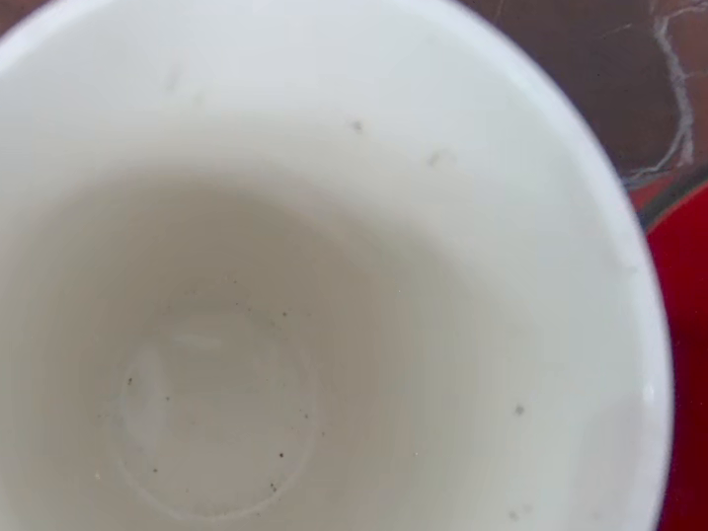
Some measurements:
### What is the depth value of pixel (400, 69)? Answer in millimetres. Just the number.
76

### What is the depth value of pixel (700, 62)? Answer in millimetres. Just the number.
227

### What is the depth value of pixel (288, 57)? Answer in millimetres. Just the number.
77

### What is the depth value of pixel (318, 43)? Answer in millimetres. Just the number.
75

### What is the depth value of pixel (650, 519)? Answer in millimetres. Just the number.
64

